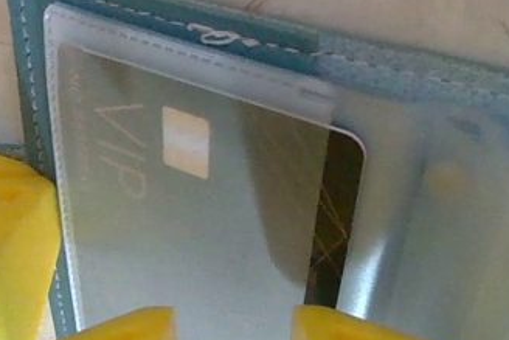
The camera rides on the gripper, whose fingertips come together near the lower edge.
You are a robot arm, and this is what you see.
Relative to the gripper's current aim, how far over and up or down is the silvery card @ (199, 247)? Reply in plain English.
Move 0.6 cm left and 0.3 cm up to align with the silvery card @ (199, 247).
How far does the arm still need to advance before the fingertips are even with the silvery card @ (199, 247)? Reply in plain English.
About 1.8 cm, forward only.
